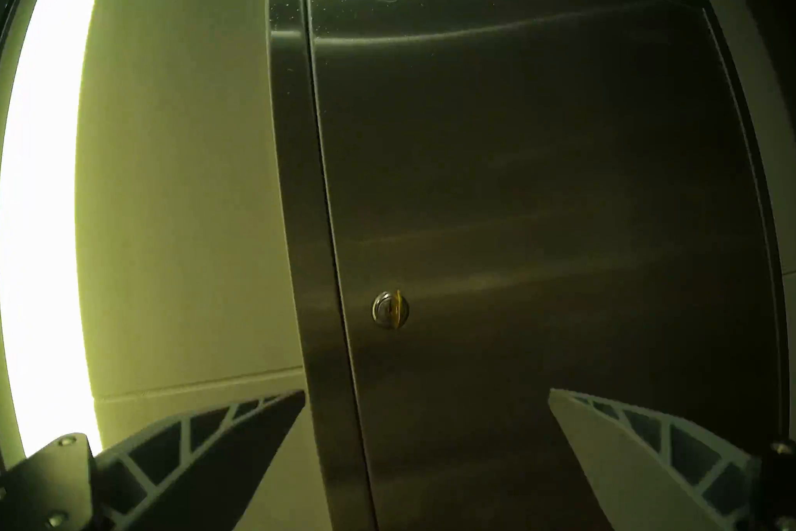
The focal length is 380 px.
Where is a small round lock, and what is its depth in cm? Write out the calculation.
Location: (389, 311)
Edge pixels: (390, 291), (390, 329)
Size in the image = 329 - 291 = 38 px
True size ~ 2.2 cm
Distance from the camera = focal length * true size / size in the image = 380 * 2.2 / 38 = 22.0 cm
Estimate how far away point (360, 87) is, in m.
0.221
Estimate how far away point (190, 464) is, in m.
0.067
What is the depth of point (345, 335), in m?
0.214
